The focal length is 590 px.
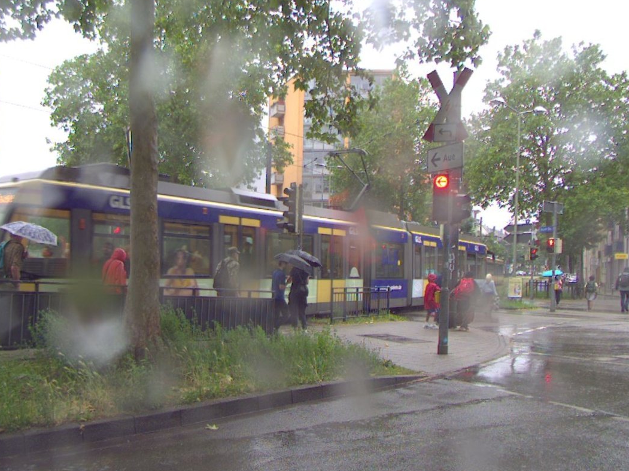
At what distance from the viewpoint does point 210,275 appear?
10.9m

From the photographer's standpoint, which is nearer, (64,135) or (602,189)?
(64,135)

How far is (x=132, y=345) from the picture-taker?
6.60m

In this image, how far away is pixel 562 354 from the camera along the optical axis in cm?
1120

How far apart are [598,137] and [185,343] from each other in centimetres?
3817

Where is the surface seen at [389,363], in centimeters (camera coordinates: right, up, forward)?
(109, -182, 895)

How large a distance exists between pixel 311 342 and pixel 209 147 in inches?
743

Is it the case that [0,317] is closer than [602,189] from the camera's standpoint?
Yes

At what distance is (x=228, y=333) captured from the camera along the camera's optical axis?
845 centimetres

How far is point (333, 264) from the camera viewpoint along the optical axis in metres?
18.2

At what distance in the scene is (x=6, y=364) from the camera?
6242mm

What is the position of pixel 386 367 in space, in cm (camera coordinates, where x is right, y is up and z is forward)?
(99, -177, 842)

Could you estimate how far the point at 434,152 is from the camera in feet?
37.3

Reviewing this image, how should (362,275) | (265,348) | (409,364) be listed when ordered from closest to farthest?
(265,348) < (409,364) < (362,275)

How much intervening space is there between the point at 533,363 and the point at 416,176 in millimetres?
30346

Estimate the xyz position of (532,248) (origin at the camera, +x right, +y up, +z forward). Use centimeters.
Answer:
(1306, -85, 3862)

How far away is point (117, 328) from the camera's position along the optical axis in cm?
657

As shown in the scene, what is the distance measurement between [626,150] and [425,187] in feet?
101

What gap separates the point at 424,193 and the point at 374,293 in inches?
320

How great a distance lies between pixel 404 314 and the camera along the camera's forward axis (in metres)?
19.5

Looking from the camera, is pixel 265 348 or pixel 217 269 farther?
pixel 217 269

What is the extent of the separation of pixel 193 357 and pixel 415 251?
5.62m

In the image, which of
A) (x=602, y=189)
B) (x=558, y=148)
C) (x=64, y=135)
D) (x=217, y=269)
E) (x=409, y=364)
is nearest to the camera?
(x=409, y=364)
